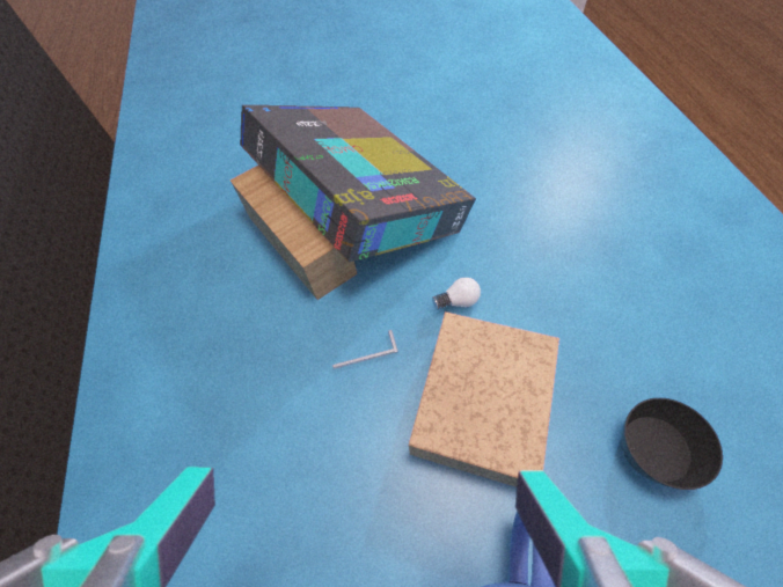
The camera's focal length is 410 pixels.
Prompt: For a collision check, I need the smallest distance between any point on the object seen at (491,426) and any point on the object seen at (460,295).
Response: Around 14 mm.

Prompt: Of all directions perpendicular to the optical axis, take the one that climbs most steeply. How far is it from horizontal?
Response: Around 32 deg.

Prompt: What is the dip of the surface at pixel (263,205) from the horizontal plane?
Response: Around 0 deg.

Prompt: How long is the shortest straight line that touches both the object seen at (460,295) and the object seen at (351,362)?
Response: Around 38 mm.

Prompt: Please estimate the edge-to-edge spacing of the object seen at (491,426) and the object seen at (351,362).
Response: Around 28 mm.

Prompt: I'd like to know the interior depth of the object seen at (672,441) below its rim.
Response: Around 20 mm.

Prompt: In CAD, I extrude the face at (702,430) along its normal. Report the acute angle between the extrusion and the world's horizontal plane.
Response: Around 14 deg.

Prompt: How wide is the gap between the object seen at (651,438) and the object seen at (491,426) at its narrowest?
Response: Around 46 mm.

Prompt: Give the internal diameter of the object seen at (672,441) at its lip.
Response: Around 52 mm.

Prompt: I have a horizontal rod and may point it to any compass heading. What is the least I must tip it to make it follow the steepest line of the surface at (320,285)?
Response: Around 90 deg.

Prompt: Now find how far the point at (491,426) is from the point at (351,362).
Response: Around 113 mm.

